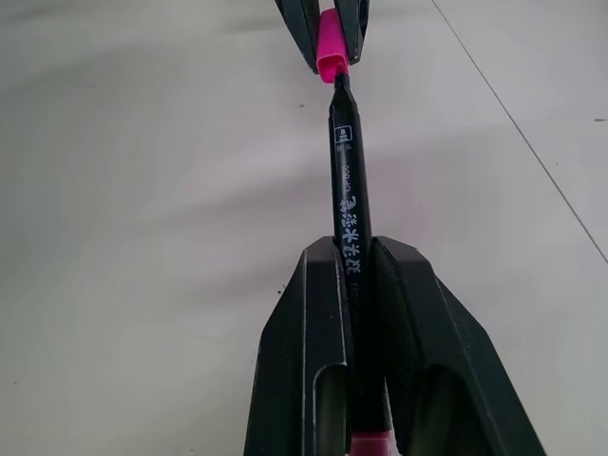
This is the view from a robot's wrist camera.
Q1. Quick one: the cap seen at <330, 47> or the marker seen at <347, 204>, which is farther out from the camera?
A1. cap

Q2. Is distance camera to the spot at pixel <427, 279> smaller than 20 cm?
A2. yep

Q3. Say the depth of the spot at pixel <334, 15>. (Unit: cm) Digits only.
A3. 13.7

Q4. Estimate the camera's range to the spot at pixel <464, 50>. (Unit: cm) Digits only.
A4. 33.2

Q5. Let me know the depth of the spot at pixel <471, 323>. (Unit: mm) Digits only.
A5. 63

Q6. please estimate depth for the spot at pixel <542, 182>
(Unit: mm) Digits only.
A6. 271

